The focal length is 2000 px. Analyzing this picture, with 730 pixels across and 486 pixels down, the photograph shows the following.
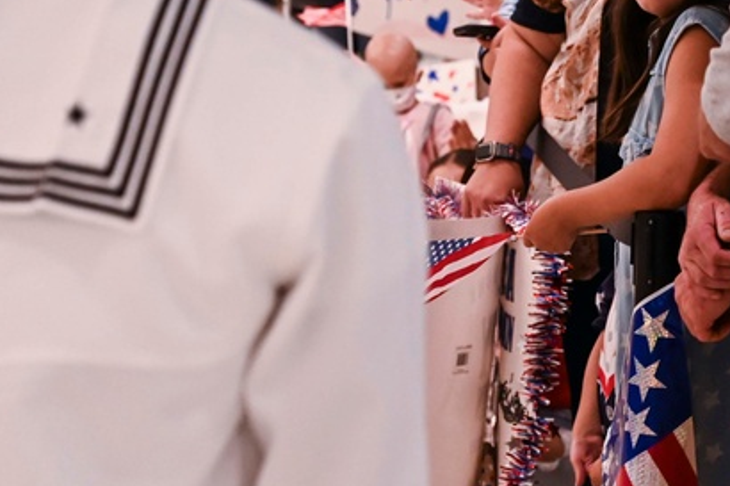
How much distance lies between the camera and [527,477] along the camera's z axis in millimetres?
3246

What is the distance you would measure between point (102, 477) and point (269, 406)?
0.36ft

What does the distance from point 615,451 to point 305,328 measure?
6.07 ft

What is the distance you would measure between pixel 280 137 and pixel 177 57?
84mm

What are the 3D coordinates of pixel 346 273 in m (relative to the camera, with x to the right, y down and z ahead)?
(-0.01, 0.02, 1.24)

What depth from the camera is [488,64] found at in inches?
164

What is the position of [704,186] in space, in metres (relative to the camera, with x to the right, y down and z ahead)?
(0.49, -0.08, 2.86)

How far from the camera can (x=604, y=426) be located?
11.4ft

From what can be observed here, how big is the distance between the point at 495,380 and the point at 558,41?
2.35 feet

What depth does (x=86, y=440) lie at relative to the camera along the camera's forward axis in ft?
4.08

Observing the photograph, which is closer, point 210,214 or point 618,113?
point 210,214

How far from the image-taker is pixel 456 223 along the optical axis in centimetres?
327

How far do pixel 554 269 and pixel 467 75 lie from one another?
8.62 feet

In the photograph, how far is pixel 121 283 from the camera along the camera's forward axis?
1.24 metres

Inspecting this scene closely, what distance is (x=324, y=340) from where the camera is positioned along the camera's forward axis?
124cm

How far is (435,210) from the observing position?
3709 mm

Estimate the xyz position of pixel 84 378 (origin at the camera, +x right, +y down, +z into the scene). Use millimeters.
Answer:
(-169, 81, 1237)

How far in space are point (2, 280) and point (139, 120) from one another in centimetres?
13

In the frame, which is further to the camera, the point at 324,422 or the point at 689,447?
the point at 689,447

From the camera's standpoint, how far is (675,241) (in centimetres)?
294

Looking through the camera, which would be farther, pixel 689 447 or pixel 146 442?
pixel 689 447
